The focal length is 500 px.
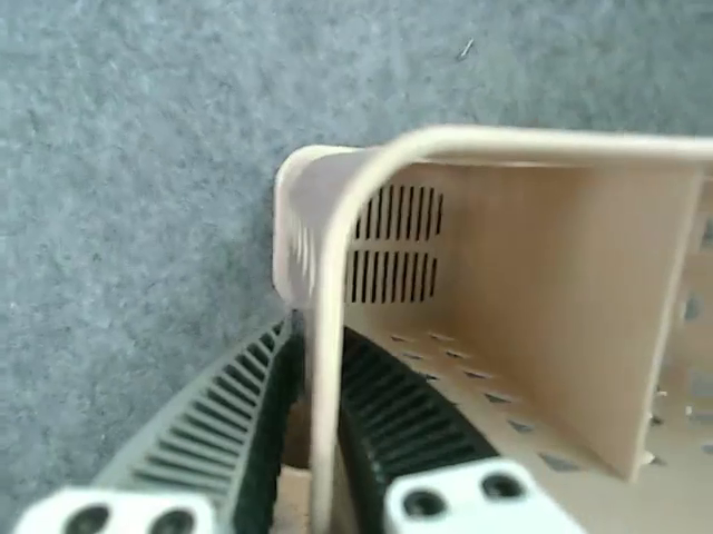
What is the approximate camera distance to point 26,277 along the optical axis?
20.6cm

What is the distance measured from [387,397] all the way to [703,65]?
0.811 feet

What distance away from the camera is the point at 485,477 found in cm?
7.7

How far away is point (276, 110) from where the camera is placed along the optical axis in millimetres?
211

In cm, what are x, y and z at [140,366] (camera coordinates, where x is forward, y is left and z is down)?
(21.7, 9.2, 4.3)

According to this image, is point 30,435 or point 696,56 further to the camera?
point 696,56

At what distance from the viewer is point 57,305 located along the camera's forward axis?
0.687 ft

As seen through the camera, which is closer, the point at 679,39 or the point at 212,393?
the point at 212,393

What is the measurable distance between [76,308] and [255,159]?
0.10 meters

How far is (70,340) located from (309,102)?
0.14 metres

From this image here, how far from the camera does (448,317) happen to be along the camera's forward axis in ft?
0.77

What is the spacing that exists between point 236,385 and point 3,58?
176 millimetres

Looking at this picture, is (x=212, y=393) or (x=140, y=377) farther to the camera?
(x=140, y=377)

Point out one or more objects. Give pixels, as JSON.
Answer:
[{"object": "basket", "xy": [535, 256]}]

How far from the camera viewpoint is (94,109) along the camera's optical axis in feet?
0.66

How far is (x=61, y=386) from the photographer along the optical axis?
0.21m

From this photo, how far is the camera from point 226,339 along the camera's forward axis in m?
0.22

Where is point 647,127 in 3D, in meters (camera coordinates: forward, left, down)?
(0.240, -0.140, -0.067)
